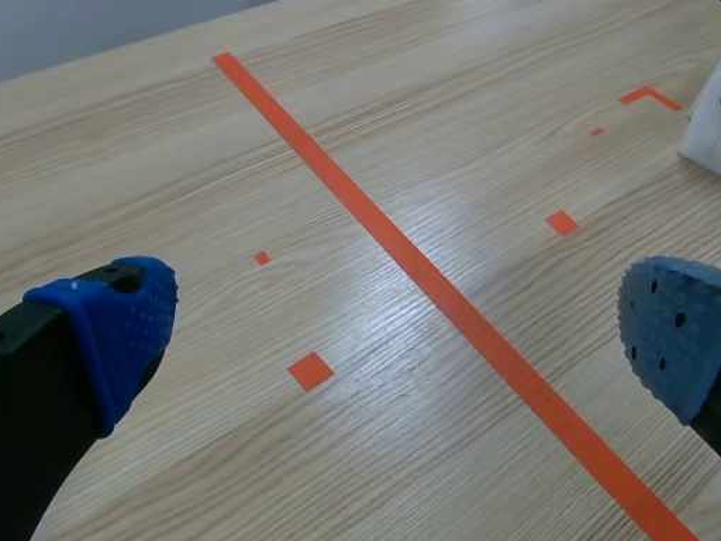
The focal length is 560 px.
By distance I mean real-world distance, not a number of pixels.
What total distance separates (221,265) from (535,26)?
0.430 meters

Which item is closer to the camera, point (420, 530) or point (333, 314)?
point (420, 530)

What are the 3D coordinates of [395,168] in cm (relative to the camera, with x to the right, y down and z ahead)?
(2.7, -8.0, 43.2)

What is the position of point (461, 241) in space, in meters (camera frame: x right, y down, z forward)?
(0.071, -0.021, 0.391)

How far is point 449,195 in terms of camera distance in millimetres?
418

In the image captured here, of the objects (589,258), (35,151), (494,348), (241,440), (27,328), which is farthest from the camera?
(35,151)

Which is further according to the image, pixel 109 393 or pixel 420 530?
pixel 420 530

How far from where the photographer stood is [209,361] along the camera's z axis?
0.325 meters

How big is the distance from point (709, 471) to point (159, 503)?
0.954 feet

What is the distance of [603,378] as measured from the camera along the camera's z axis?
332 mm

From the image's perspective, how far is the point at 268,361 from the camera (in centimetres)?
32.7

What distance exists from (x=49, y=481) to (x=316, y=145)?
385 mm

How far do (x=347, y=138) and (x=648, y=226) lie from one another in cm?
24.0

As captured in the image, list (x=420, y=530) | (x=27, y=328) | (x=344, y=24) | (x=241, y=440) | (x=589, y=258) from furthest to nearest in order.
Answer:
1. (x=344, y=24)
2. (x=589, y=258)
3. (x=241, y=440)
4. (x=420, y=530)
5. (x=27, y=328)

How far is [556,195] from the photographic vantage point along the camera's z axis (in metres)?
0.424

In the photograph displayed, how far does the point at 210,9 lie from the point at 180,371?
1.458 meters

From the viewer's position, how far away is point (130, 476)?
28.4 cm

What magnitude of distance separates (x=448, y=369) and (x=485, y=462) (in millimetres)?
56

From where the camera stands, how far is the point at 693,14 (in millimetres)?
613

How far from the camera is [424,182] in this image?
425mm

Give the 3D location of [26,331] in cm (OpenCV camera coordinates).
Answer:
(-4.7, 0.9, 7.8)

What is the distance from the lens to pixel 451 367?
331mm

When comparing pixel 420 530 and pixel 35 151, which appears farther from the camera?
pixel 35 151
